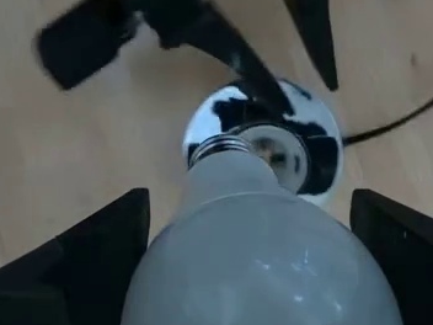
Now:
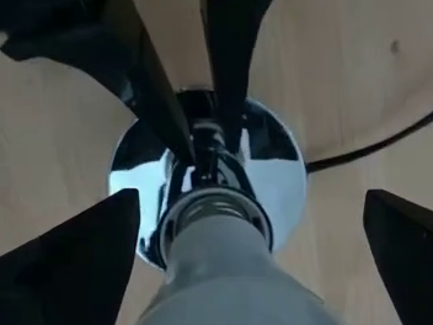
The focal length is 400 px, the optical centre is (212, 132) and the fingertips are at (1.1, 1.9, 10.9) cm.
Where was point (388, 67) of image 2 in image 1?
[409, 74]
